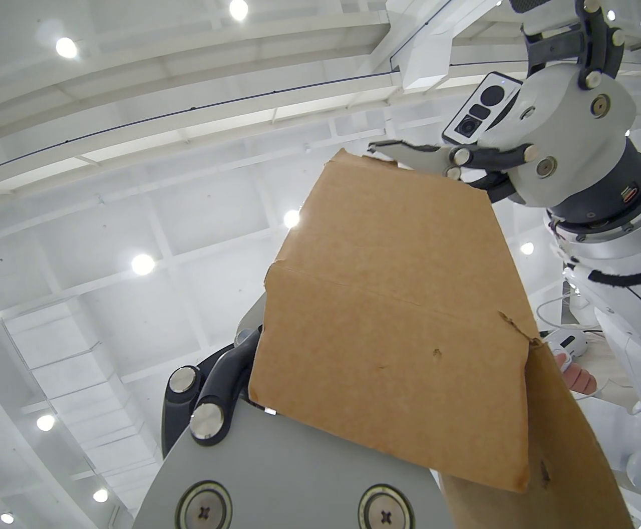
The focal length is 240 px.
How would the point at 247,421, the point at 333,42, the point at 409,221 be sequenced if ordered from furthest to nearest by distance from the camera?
1. the point at 333,42
2. the point at 409,221
3. the point at 247,421

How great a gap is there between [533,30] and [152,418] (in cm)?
557.4

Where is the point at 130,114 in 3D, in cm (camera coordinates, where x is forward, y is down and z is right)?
(298.3, -184.5, -217.6)

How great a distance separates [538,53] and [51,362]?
5.173 m

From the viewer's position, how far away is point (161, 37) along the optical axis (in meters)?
2.478

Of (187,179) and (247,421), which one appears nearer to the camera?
(247,421)

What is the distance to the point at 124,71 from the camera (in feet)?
8.495

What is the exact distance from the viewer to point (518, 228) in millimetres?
3889

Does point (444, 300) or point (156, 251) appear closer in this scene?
point (444, 300)

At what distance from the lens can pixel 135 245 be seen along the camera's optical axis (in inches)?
136.42

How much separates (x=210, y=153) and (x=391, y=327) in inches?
151.14

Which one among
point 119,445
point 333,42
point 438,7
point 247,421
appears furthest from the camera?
point 119,445

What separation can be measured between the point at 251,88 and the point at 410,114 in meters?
2.436

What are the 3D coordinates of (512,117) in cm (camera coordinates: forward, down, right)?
(13.0, -8.5, 12.7)

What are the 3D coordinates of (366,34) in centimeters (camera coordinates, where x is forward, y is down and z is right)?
(295.1, -295.7, 86.3)

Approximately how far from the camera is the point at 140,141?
2784 mm

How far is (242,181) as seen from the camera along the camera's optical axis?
3.498 meters

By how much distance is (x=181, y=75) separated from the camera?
2.900 metres

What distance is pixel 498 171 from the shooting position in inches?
5.15

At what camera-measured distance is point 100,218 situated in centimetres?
331.0

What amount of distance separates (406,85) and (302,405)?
3.769m

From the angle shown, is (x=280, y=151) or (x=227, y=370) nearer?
(x=227, y=370)

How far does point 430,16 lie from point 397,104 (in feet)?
4.031
